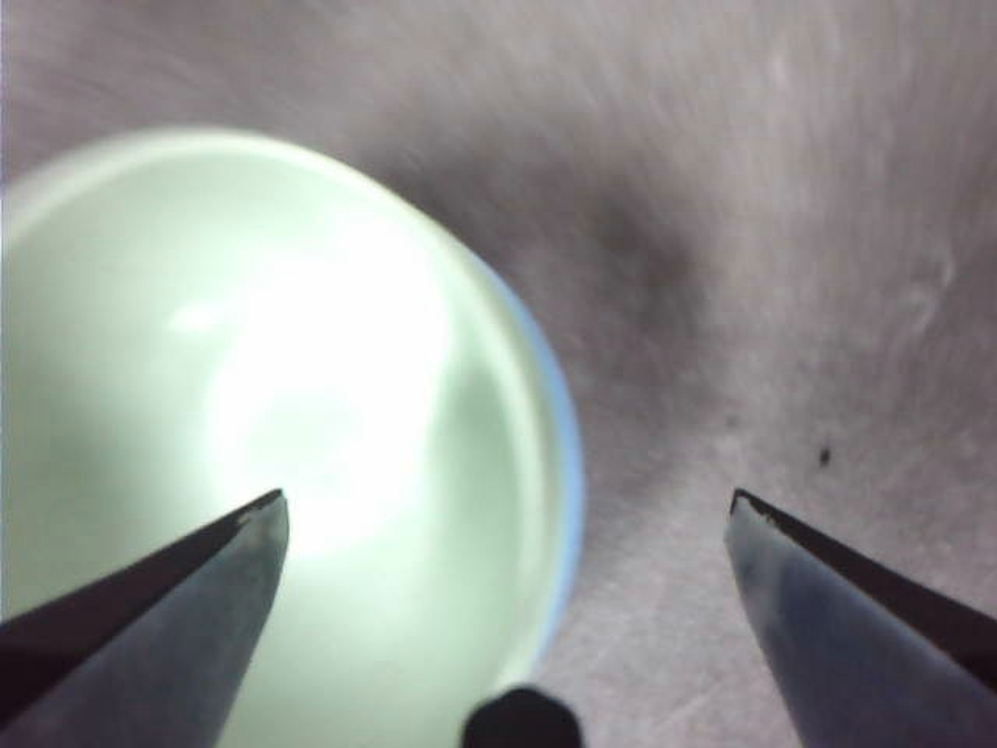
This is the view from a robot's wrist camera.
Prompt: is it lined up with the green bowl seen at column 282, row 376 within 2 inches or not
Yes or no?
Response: no

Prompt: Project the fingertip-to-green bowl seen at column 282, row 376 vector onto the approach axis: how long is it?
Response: Looks like 3.0 inches.

